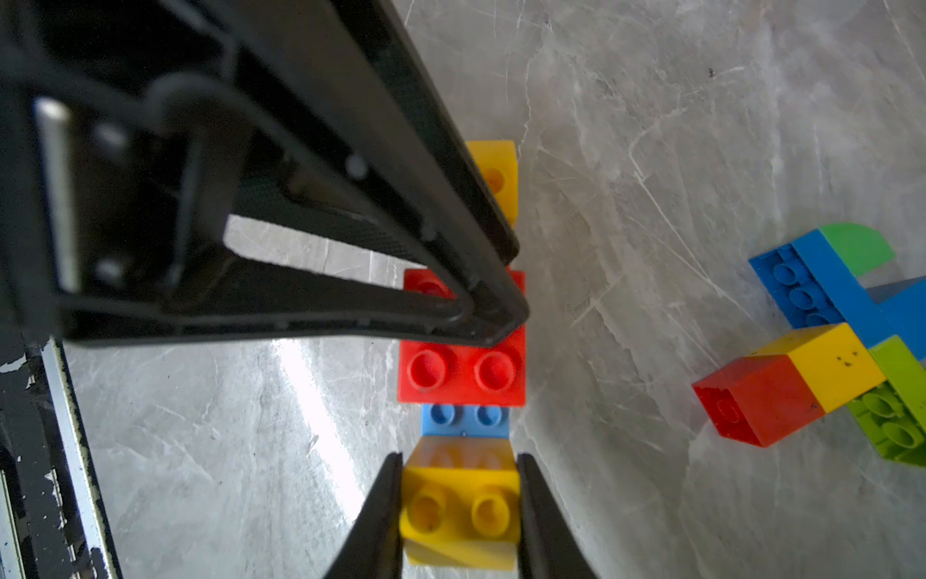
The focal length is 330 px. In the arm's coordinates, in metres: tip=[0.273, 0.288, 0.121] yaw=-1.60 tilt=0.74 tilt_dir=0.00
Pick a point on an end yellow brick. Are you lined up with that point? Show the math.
End yellow brick: pixel (458, 505)
Where the gripper would land if lowered vertically: (463, 474)
Offset right in the picture ≈ -0.001 m
Offset up in the picture ≈ -0.002 m
Picture right, in the arm's axes = (cos(yaw), sin(yaw)) = (cos(-1.60), sin(-1.60)) = (-0.029, -1.000)
Picture up, in the arm's axes = (-sin(yaw), cos(yaw)) = (1.000, -0.029)
Move = offset right · picture right + offset up · picture up = -0.001 · (-0.029, -1.000) + (-0.002) · (1.000, -0.029) = (-0.002, 0.001) m
Target = tip + move = (0.273, 0.288) + (-0.002, 0.001) = (0.271, 0.289) m
Length of the move = √((-0.002)² + 0.001²) = 0.002 m
Lined up (within 0.02 m)? 0.002 < 0.02, so yes
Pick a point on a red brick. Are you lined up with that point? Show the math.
Red brick: pixel (461, 373)
Where the gripper would land if lowered vertically: (463, 474)
Offset right in the picture ≈ -0.001 m
Offset up in the picture ≈ 0.026 m
Picture right, in the arm's axes = (cos(yaw), sin(yaw)) = (cos(-1.60), sin(-1.60)) = (-0.029, -1.000)
Picture up, in the arm's axes = (-sin(yaw), cos(yaw)) = (1.000, -0.029)
Move = offset right · picture right + offset up · picture up = -0.001 · (-0.029, -1.000) + 0.026 · (1.000, -0.029) = (0.026, 0.000) m
Target = tip + move = (0.273, 0.288) + (0.026, 0.000) = (0.299, 0.288) m
Length of the move = √(0.026² + 0.000²) = 0.026 m
Lined up (within 0.02 m)? 0.026 ≥ 0.02, so no
